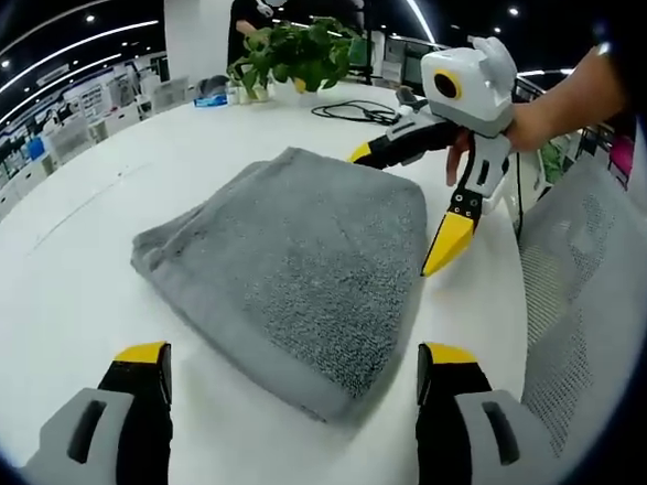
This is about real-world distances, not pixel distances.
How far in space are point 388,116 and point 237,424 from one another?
2.325 ft

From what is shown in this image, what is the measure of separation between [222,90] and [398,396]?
0.909 m

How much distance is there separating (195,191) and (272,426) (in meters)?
0.256

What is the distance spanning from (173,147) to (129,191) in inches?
6.61

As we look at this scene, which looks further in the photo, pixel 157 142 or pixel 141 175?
pixel 157 142

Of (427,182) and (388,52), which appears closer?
(427,182)

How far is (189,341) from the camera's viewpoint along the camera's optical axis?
122 millimetres

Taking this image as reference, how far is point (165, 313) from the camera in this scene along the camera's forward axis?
133 millimetres

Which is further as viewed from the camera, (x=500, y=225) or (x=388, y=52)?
(x=388, y=52)

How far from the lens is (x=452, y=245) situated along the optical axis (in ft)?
0.455

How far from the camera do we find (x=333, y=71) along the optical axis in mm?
495

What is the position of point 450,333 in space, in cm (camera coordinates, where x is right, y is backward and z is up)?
(9.1, -14.0, -6.4)

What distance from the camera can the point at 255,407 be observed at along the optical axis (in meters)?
0.100

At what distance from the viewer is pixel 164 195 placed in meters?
0.240

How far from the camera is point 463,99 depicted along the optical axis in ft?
0.446

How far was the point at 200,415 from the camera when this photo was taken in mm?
90

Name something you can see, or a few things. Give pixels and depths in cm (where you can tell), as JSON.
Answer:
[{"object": "black cable", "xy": [356, 110]}, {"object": "grey mesh chair", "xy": [577, 292]}, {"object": "leafy green potted plant", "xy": [299, 55], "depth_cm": 47.5}, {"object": "folded grey terry towel", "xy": [290, 254]}, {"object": "round white table", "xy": [58, 270]}]

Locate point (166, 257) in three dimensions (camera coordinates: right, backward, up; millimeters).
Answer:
(-93, -118, -9)
